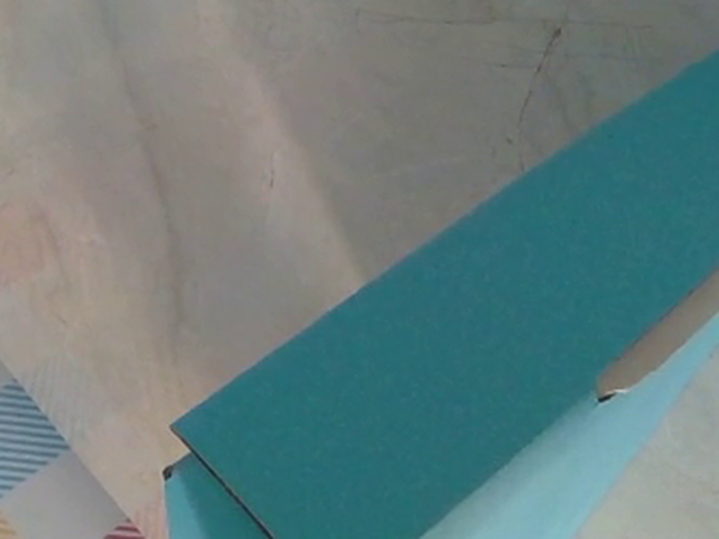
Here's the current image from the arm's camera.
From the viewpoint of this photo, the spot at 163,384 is 46.8 cm away.
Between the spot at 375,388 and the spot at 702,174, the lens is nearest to the spot at 375,388.
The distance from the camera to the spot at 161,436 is 52.2 cm.
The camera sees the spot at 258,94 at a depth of 27.0 cm.
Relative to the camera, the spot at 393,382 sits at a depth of 9.9 cm.
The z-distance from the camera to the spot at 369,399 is 9.8 cm.
